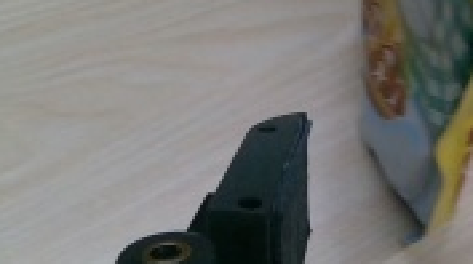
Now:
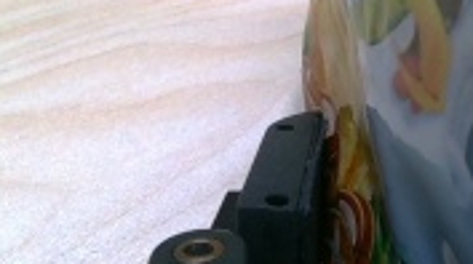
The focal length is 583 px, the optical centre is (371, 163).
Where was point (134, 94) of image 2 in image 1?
[259, 23]
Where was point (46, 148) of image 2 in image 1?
[214, 50]
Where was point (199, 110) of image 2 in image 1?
[298, 31]
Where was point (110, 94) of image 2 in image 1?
[245, 23]
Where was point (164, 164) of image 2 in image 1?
[280, 58]
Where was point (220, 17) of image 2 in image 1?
out of view
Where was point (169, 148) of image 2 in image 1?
[282, 50]
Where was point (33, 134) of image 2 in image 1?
[205, 43]
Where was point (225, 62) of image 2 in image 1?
[311, 5]
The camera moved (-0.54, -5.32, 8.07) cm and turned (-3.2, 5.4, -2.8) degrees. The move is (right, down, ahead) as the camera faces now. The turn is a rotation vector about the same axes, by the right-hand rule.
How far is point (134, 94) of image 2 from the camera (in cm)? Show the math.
Same point in image 1: (259, 23)
Lens distortion: small
Corrected for the turn = (259, 23) rotated by (3.2, -5.4, 2.8) degrees = (207, -22)
Parallax in y = -22 − 94 = -116 px
Pixels from centre = -22 − 163 = -185 px
Depth = (focal length × move down − pixels from centre × move ahead) / parallax = (583 × (-5.32) − (-185) × 8.07) / (-116) = (-3101.56 − (-1492.95)) / (-116) = -1608.61 / (-116) = 13.9 cm
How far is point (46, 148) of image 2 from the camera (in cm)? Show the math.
Same point in image 1: (214, 50)
Lens distortion: small
Corrected for the turn = (214, 50) rotated by (3.2, -5.4, 2.8) degrees = (158, 2)
Parallax in y = 2 − 148 = -146 px
Pixels from centre = 2 − 163 = -161 px
Depth = (focal length × move down − pixels from centre × move ahead) / parallax = (583 × (-5.32) − (-161) × 8.07) / (-146) = (-3101.56 − (-1299.27)) / (-146) = -1802.29 / (-146) = 12.3 cm
